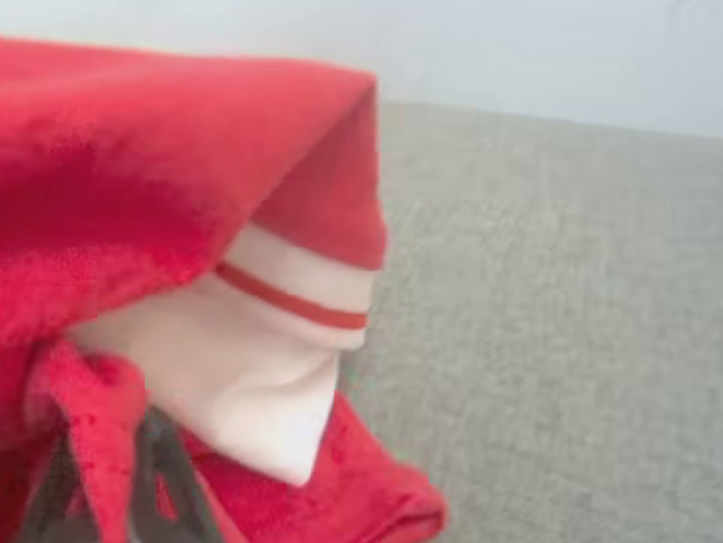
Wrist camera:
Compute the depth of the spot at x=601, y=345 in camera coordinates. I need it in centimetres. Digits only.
18.2
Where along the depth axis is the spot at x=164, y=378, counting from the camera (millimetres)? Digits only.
108
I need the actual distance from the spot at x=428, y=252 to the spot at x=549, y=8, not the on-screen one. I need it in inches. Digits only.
9.9
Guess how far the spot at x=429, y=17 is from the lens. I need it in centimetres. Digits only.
42.5
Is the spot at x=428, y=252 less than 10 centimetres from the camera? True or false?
False
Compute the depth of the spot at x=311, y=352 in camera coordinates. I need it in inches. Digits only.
5.0
